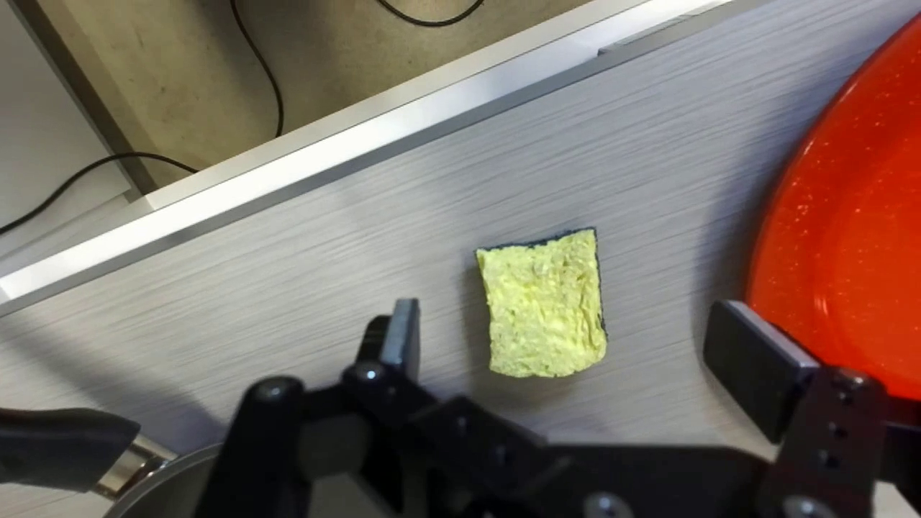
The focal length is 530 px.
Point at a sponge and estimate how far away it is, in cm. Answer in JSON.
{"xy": [547, 310], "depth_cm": 23.5}
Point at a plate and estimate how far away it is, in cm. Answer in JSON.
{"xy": [863, 260], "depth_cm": 23.6}
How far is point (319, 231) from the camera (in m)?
0.24
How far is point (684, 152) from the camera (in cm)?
22.0
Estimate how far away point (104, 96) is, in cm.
120.4
